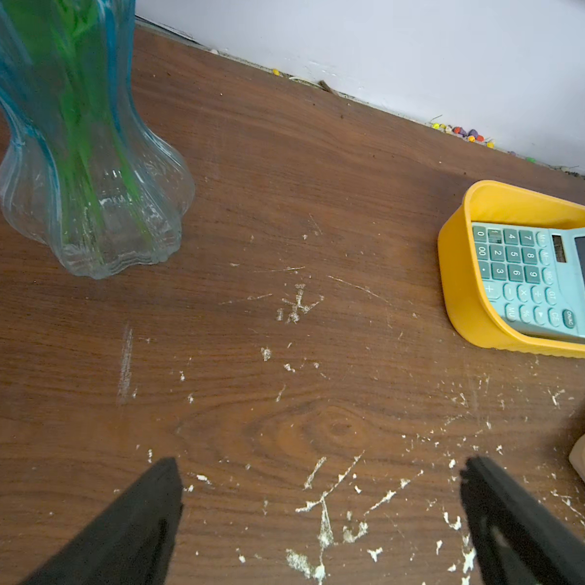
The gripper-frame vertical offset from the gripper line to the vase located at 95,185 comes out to 2.0 inches up.
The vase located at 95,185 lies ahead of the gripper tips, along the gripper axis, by 5.2 inches.
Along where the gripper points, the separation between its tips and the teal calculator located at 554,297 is 9.1 inches.
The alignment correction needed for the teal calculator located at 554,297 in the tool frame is 9.4 inches right and 2.8 inches down.
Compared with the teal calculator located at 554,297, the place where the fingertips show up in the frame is lower.
